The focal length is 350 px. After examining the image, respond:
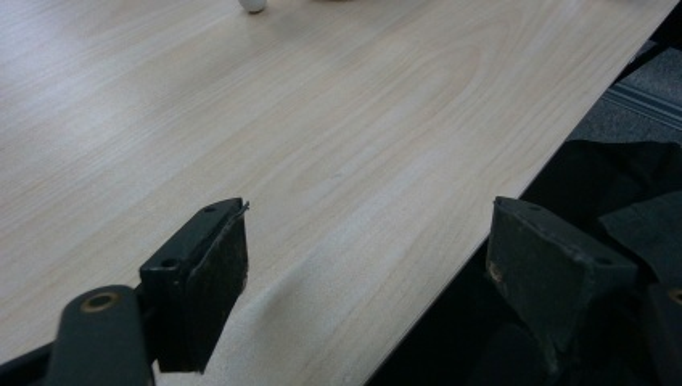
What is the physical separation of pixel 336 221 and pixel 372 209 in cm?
1.4

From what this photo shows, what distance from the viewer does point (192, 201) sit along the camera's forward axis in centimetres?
14.2

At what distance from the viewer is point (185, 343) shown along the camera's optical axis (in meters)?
0.065

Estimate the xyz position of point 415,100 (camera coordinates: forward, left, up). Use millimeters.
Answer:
(166, -35, 44)

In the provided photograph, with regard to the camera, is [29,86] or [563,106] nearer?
[563,106]

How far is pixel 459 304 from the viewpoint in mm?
118

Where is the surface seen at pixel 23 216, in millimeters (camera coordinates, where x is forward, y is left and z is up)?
(142, 130, -9)

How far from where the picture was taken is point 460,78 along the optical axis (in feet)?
0.569

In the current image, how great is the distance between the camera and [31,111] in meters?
0.175

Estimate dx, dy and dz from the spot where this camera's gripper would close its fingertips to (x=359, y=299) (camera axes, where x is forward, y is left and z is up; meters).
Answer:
(0.004, 0.003, -0.028)

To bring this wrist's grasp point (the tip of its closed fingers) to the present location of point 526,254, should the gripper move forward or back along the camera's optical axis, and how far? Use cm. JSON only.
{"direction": "back", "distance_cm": 3.5}

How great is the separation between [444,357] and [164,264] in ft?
0.293

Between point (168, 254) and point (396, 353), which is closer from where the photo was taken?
point (168, 254)

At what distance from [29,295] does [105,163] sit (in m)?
0.059

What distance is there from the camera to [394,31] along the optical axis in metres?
0.196

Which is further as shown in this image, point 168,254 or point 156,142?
point 156,142

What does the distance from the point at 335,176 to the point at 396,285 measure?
2.01 inches

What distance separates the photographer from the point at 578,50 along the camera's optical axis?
0.592 ft

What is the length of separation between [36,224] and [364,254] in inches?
5.20

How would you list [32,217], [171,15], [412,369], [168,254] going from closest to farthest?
[168,254] → [412,369] → [32,217] → [171,15]

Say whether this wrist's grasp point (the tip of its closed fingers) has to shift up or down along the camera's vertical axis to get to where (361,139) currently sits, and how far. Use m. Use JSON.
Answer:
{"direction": "up", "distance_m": 0.031}

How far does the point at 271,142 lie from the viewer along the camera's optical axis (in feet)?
0.514

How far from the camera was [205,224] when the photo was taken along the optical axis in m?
0.081

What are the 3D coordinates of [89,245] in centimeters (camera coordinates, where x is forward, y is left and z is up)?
(13.3, 9.7, -2.0)

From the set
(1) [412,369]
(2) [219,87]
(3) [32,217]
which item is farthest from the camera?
(2) [219,87]

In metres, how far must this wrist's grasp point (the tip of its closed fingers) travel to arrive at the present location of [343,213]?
0.024

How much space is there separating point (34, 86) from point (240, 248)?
18.1 cm
